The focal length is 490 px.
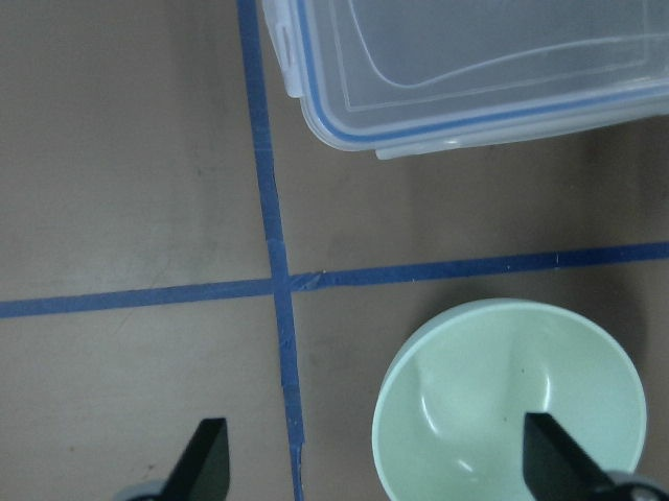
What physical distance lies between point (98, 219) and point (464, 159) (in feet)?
0.673

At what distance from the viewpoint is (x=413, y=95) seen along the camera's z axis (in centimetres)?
25.6

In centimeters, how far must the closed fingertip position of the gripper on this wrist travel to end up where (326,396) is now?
13.8

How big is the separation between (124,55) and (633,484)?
27.6 centimetres

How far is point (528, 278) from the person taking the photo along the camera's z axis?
0.279m

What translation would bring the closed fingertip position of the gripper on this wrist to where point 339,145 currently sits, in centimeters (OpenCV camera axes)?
(-1.1, -10.0, 3.4)

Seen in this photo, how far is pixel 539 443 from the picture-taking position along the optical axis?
0.436 feet

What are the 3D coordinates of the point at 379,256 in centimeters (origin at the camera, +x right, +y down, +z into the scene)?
(2.5, 0.3, 27.6)

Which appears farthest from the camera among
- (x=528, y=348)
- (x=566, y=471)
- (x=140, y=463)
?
(x=140, y=463)

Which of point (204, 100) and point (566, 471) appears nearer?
point (566, 471)

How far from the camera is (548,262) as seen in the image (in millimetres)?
277

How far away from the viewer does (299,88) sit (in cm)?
18.9

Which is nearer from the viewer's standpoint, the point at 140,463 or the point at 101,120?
the point at 101,120

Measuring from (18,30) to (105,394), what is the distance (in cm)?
20.7

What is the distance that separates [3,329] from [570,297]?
1.087 feet

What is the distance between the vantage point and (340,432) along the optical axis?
29.9 cm

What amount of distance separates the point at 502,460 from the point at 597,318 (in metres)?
0.101

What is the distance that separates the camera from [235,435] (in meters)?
0.298

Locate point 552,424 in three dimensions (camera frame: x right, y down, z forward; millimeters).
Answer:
(60, 48, 134)

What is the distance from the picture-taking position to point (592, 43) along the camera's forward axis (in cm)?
25.2

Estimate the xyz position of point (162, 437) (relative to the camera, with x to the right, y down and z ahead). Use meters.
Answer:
(-0.107, 0.115, 0.299)

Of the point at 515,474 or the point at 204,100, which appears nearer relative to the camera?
the point at 204,100

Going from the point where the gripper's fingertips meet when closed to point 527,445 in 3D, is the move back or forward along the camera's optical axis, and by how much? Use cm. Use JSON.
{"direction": "back", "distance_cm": 1.8}

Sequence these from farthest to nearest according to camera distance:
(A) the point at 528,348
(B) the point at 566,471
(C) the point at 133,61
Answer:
(A) the point at 528,348
(C) the point at 133,61
(B) the point at 566,471

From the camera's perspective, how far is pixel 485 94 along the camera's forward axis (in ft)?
0.838

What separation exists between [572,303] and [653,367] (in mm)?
68

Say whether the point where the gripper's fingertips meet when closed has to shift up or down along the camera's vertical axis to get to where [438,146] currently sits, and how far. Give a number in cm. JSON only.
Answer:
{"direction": "up", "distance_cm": 10.0}
